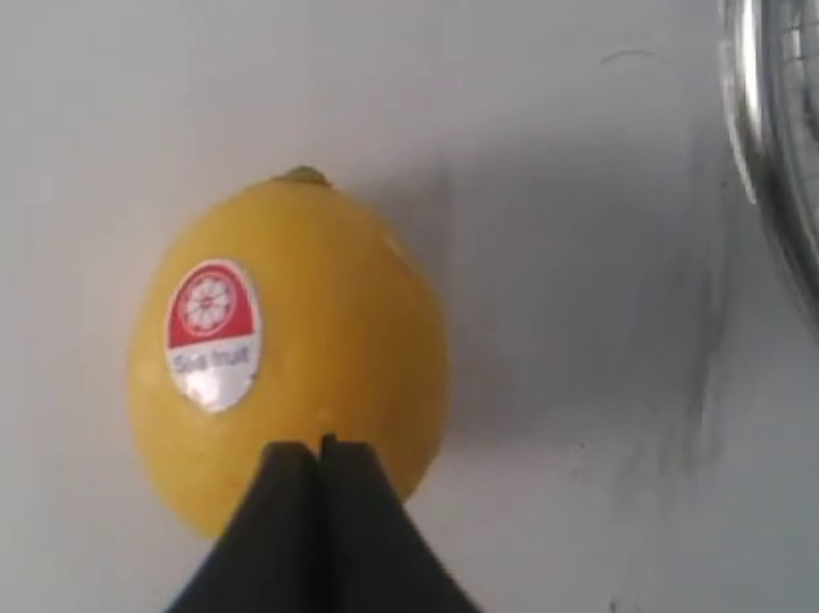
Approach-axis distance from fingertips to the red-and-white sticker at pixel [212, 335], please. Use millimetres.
36 mm
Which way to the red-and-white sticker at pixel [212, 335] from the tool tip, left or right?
left
